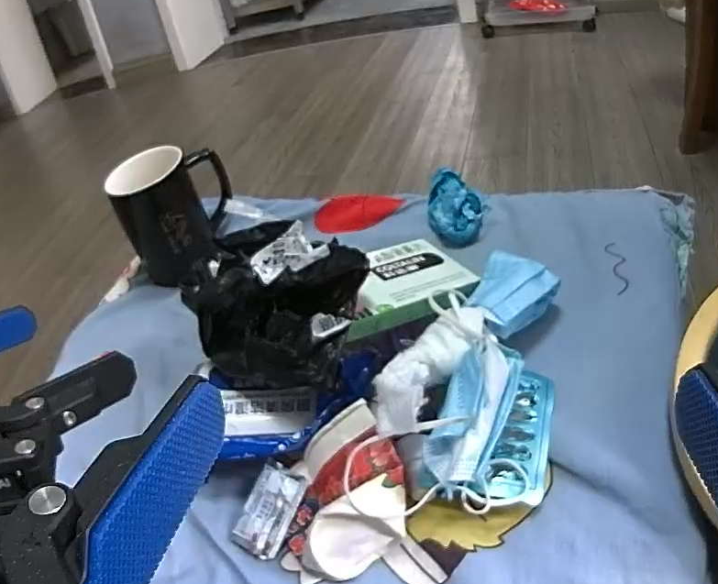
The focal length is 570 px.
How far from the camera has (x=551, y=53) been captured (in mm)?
1323

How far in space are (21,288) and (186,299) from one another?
1033 millimetres

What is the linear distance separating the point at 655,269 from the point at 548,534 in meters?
0.22

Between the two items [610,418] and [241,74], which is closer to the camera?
[610,418]

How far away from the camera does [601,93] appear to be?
1.09 meters

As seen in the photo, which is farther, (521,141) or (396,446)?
(521,141)

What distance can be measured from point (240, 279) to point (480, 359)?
0.14 metres

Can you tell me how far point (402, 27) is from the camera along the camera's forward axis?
1.77 metres

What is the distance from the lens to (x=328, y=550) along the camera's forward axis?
0.28 m

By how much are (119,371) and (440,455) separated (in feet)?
0.57

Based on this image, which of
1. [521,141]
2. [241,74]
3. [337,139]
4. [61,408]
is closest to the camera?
[61,408]

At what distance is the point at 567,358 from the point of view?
355mm

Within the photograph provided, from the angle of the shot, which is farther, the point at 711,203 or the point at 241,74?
the point at 241,74

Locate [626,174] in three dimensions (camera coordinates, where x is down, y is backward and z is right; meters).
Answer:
(-0.194, -0.866, 0.452)

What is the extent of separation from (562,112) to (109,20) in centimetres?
190.9

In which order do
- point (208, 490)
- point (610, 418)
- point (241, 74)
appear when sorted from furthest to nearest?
point (241, 74)
point (208, 490)
point (610, 418)

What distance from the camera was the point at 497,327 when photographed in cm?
34.7

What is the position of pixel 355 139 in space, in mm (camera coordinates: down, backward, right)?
(-328, -1196, -12)

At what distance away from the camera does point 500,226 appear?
47.4 centimetres

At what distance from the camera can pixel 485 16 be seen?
146.7 centimetres

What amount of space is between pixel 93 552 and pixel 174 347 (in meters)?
0.41

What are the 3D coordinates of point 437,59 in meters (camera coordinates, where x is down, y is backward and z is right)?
(-0.642, -1.456, 0.207)

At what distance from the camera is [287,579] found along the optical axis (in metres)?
0.29
